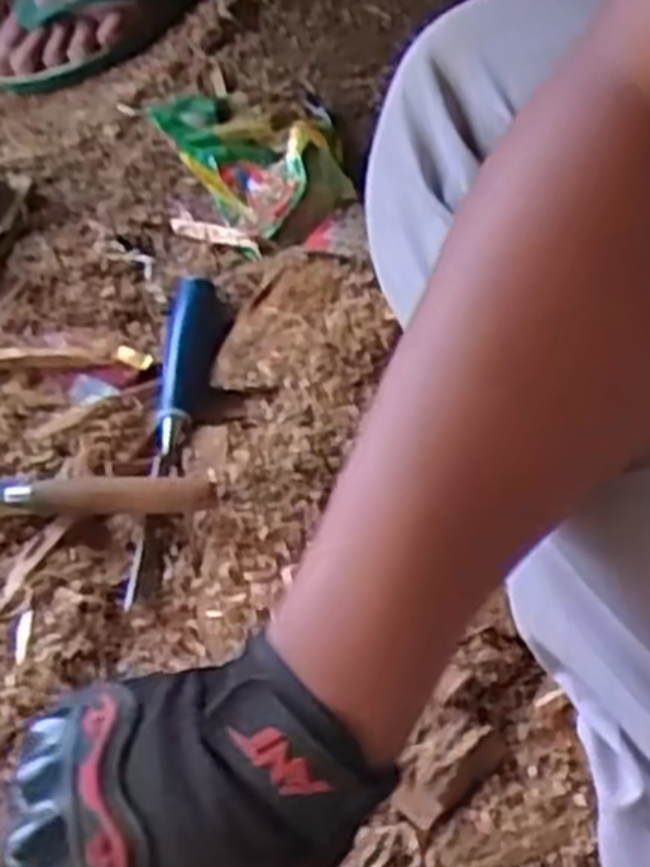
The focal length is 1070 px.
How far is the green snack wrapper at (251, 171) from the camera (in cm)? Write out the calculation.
Edges: (148, 118), (332, 118)
Real size ≈ 12.9 cm
Apparent size = 332 - 148 = 184 px
Distance from the camera = focal length · real size / apparent size = 1070 · 12.9 / 184 = 75.0 cm
